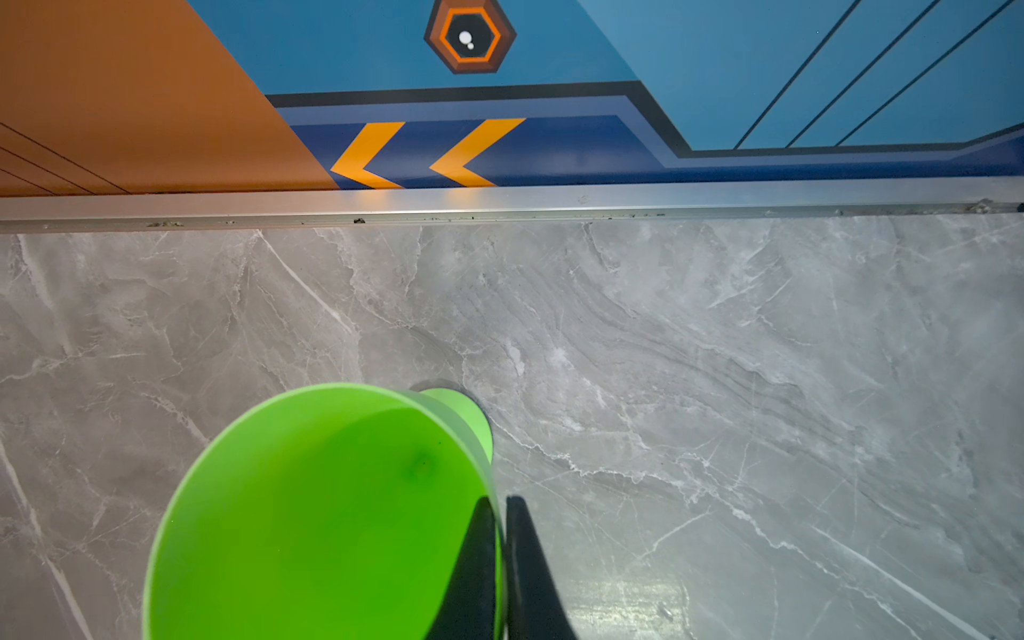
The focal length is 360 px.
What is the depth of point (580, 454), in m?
0.24
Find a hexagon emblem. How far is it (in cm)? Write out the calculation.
Position in the image: (471, 34)
Edges: (424, 36), (515, 36)
Apparent span = 515 - 424 = 91 px
Real span ≈ 4.8 cm
Distance from the camera = focal length * real span / apparent span = 360 * 4.8 / 91 = 19.0 cm
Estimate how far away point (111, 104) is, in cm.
23.6
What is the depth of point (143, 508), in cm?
25.0
